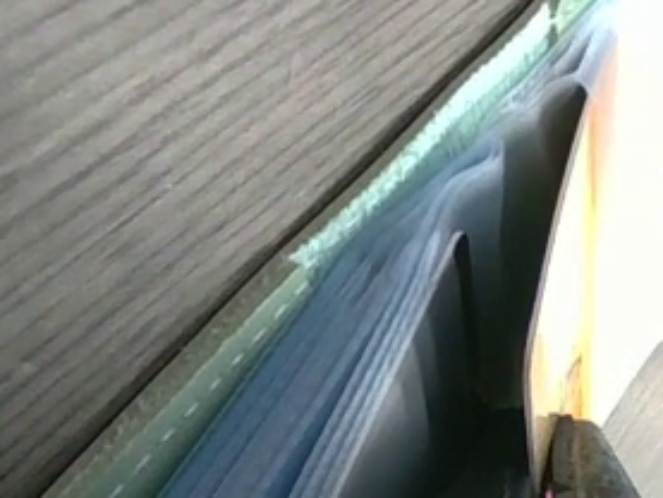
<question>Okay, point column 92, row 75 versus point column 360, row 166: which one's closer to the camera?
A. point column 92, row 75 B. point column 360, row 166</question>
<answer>A</answer>
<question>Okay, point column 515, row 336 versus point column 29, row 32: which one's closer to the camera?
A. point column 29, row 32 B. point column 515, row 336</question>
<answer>A</answer>
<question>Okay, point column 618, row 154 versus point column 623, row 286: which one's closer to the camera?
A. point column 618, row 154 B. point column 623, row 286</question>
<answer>A</answer>
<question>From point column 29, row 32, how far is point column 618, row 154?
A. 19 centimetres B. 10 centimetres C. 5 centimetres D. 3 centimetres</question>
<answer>B</answer>
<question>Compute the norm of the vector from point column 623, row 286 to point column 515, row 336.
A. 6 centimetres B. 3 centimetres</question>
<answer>A</answer>
